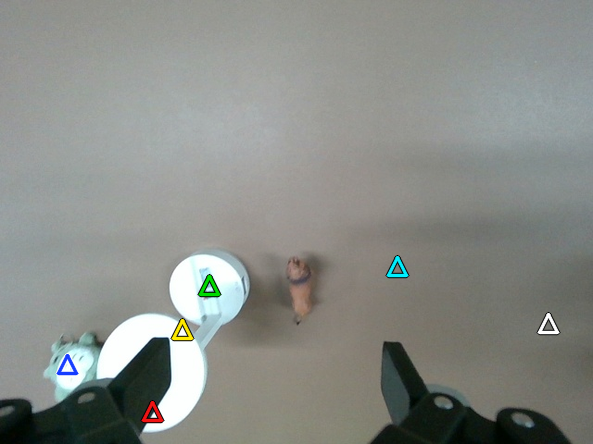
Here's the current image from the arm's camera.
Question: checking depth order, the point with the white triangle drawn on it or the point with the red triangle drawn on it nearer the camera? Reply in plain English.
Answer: I'd say the point with the red triangle drawn on it.

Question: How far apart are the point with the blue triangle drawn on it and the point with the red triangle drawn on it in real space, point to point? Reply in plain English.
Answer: roughly 57.7 centimeters

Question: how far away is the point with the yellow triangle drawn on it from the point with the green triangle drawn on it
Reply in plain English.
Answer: 17.6 centimeters or so.

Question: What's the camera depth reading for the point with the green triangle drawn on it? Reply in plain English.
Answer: 55.0 centimeters or so.

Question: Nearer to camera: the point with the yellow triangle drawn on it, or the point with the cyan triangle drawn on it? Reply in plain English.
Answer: Pretty sure it's the point with the yellow triangle drawn on it.

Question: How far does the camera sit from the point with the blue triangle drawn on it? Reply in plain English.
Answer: The point with the blue triangle drawn on it sits about 58.4 centimeters away.

